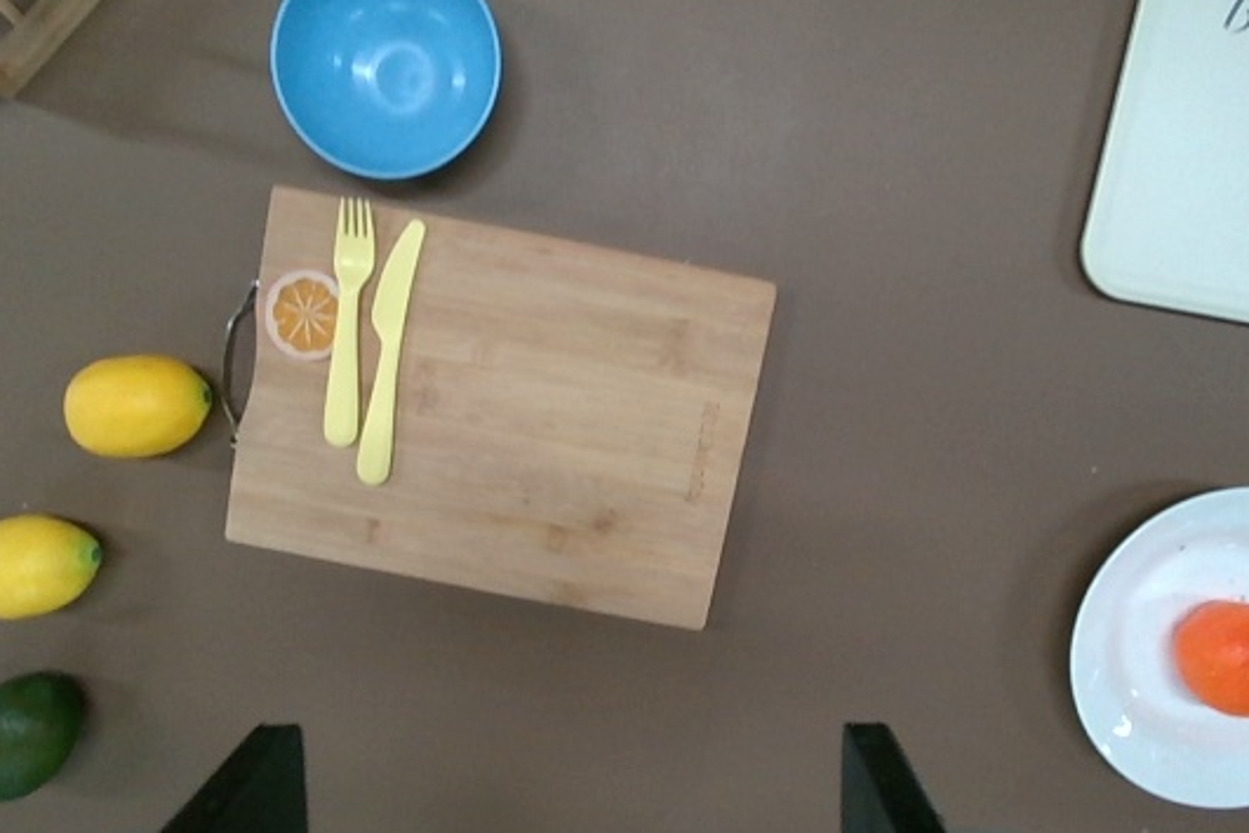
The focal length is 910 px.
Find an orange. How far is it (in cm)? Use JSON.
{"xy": [1240, 657], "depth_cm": 57.5}
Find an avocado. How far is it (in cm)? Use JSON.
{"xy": [22, 735], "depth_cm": 58.6}
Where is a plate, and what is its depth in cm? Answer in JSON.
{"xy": [1144, 683], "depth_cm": 62.7}
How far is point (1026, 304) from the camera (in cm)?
60.3
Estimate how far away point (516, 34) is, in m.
0.58
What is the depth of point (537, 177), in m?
0.59
